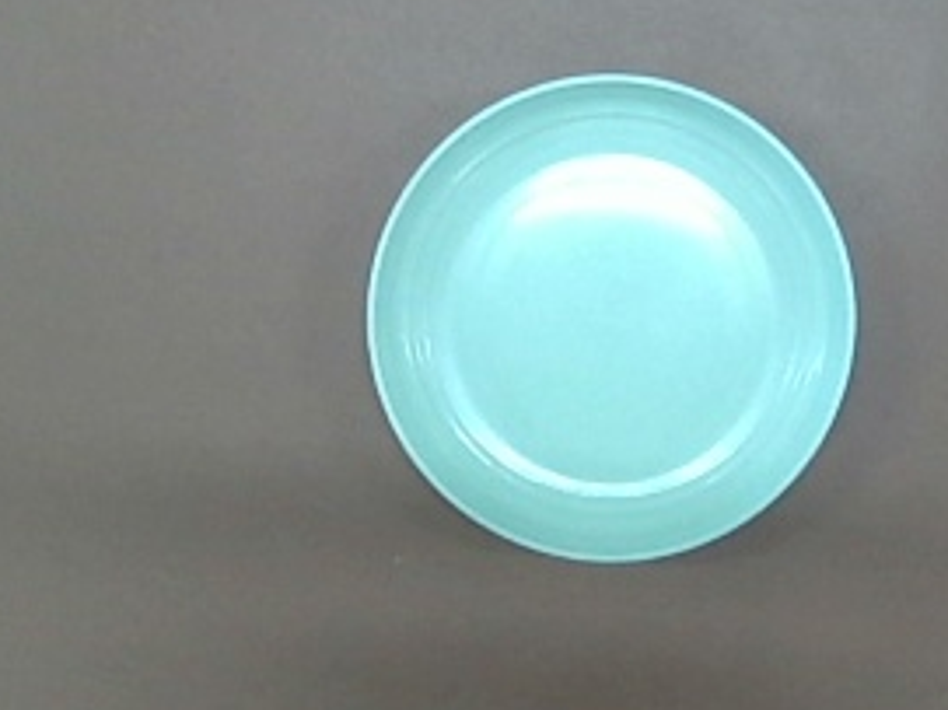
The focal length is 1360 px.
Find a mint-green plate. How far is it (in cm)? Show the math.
Position in the image: (613, 306)
Edges: (440, 146), (782, 488)
Span in the image = √((782 - 440)² + (488 - 146)²) = 484 px
Physical span ≈ 19.8 cm
Depth = focal length × physical span / span in the image = 1360 × 19.8 / 484 = 55.6 cm
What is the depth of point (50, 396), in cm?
58.6
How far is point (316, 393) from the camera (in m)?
0.58
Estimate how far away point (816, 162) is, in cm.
56.8
